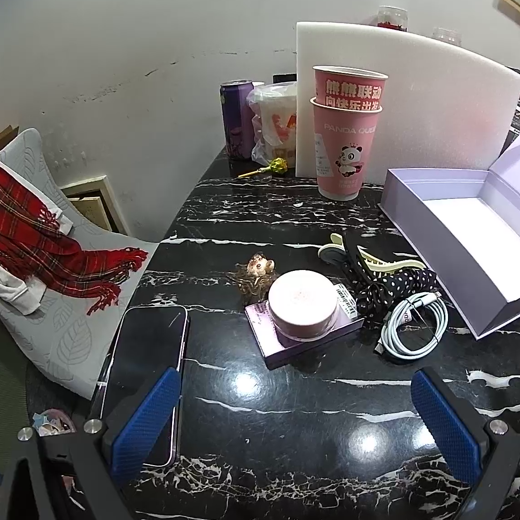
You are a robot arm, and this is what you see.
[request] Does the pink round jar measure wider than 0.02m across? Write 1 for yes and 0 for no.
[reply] 1
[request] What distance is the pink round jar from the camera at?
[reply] 0.195m.
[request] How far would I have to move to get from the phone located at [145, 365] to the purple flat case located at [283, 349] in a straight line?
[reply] 0.119m.
